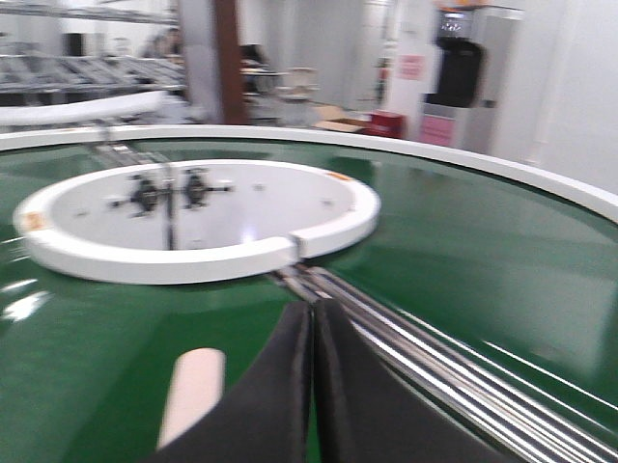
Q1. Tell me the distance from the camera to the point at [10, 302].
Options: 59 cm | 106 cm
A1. 59 cm

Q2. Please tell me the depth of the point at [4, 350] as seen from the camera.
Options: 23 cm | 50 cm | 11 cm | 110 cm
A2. 50 cm

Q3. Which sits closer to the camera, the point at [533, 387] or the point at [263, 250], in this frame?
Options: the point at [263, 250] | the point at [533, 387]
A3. the point at [533, 387]

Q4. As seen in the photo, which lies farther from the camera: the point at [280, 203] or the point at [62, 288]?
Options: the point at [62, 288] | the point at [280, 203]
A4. the point at [280, 203]

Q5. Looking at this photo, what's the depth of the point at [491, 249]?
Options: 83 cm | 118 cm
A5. 83 cm

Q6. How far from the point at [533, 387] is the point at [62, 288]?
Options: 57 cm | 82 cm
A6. 57 cm

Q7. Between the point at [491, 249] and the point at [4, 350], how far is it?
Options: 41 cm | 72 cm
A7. 72 cm

